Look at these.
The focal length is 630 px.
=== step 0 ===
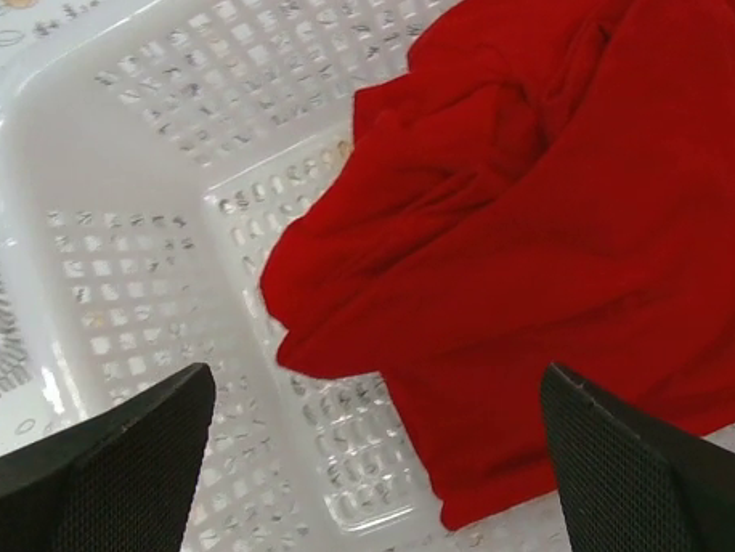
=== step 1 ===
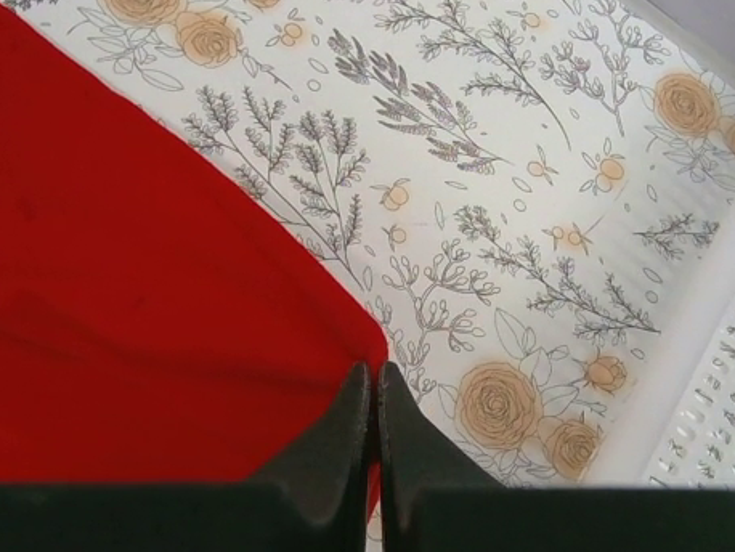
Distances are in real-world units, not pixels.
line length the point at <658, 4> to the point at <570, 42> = 7 cm
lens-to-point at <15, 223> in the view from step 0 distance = 23 cm
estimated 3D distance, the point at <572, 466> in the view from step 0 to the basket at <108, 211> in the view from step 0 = 22 cm
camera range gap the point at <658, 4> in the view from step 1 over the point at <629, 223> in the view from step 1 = 5 cm
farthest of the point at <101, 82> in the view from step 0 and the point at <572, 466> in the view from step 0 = the point at <101, 82> in the view from step 0
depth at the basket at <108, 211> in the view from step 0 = 27 cm
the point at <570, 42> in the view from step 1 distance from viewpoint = 34 cm
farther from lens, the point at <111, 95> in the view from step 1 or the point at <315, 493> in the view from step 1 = the point at <111, 95> in the view from step 1
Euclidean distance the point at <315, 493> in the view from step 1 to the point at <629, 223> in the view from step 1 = 28 cm
